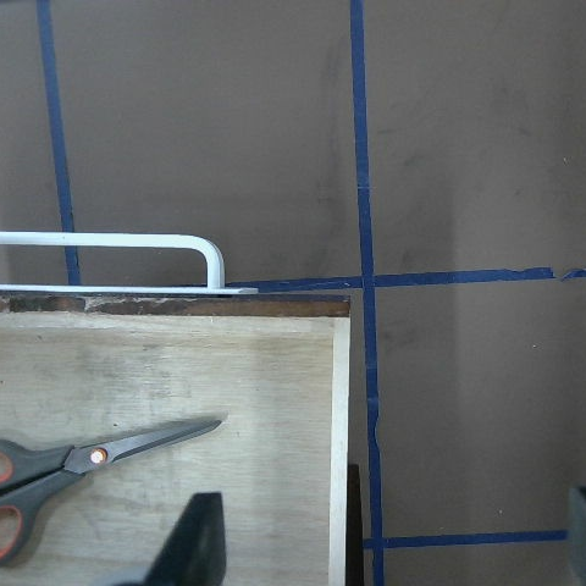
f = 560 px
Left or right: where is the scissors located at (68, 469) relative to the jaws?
left
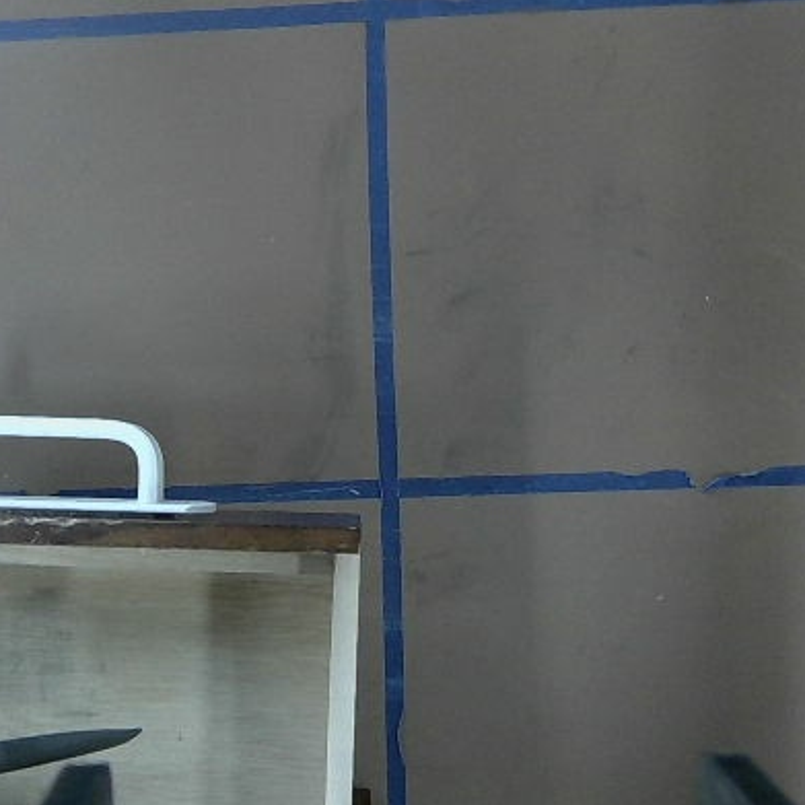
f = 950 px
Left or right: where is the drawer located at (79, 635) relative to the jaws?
left
